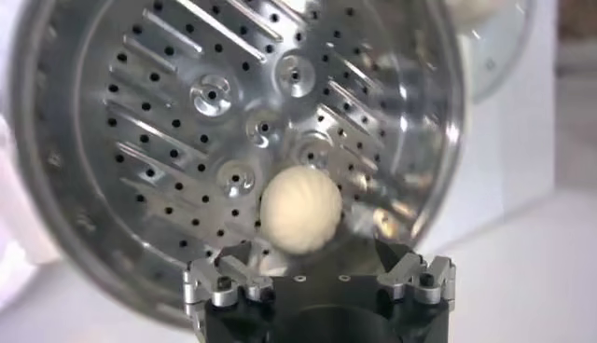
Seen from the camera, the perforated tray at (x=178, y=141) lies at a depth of 24.3 centimetres.
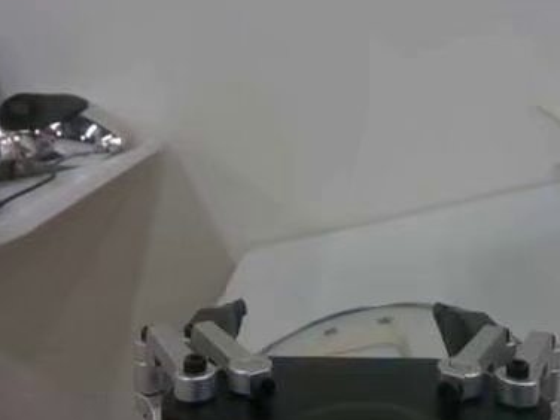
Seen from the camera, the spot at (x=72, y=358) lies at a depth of 92.4 centimetres.
